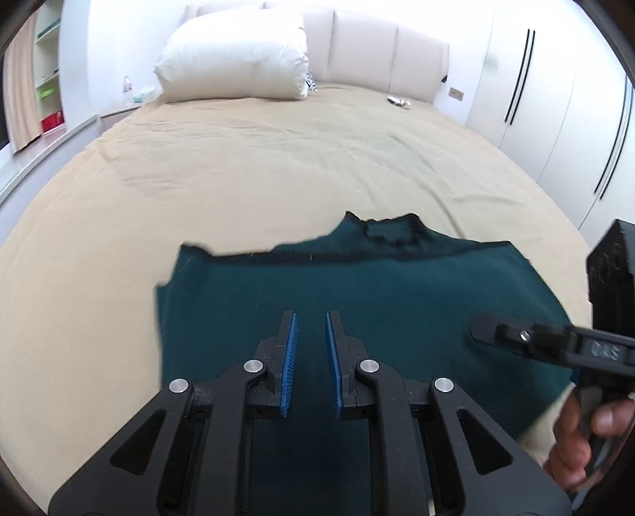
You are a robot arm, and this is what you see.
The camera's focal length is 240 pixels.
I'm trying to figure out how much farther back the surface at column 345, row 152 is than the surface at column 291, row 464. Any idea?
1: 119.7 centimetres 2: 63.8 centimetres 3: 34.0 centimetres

3

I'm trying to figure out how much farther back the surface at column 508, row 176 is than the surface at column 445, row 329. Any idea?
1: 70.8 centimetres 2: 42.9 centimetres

2

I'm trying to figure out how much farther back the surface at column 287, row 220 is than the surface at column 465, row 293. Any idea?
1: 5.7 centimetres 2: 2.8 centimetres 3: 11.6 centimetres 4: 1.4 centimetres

1

